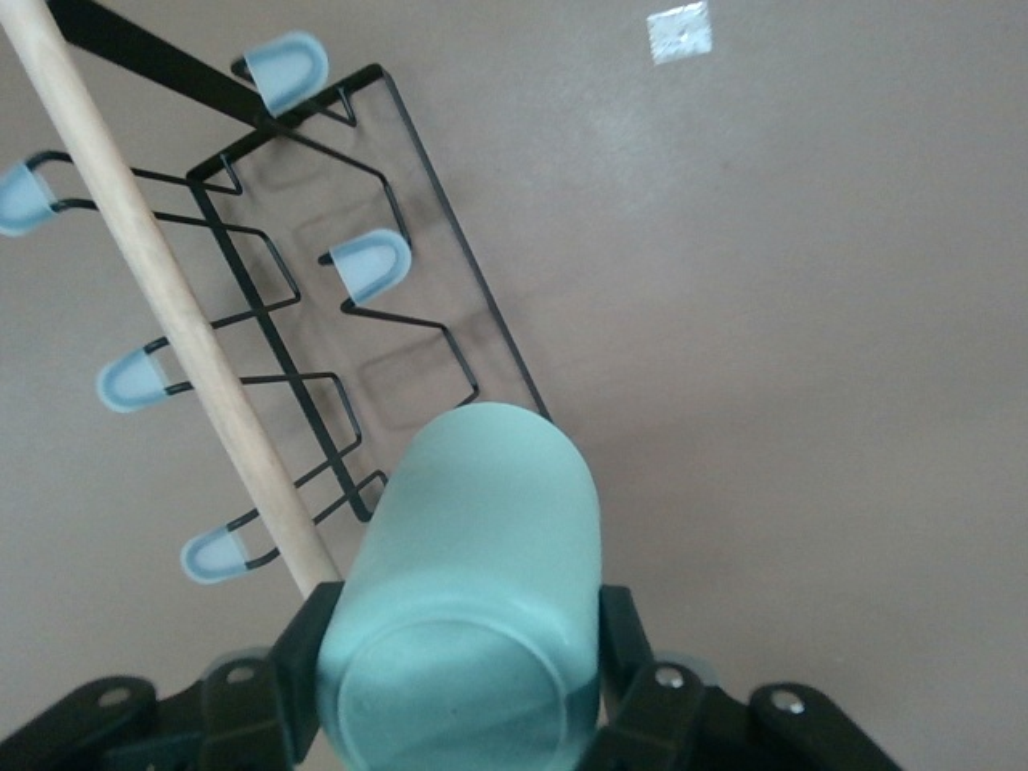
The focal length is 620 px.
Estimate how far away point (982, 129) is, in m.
0.304
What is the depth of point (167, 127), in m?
0.359
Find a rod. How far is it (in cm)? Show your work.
Pixel: (159, 288)
Edges: (146, 301), (185, 281)
Size in the image = sqrt((185 - 146)^2 + (301 - 281)^2) = 44 px
True size: about 1.2 cm
Distance = focal length * true size / size in the image = 620 * 1.2 / 44 = 16.9 cm
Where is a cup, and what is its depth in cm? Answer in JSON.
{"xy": [466, 595], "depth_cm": 11.6}
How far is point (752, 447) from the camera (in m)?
0.347
